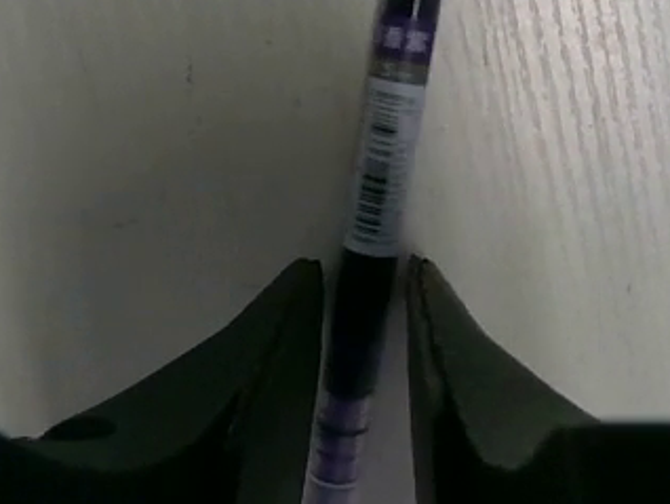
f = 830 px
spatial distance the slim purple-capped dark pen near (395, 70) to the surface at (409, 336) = 0.045 m
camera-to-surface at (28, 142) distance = 0.147 m
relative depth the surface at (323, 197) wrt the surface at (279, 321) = 0.031 m
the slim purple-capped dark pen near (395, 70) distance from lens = 0.138 m
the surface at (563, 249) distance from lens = 0.147 m
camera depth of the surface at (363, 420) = 0.156 m
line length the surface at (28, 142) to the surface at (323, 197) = 0.052 m
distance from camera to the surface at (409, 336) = 0.140 m
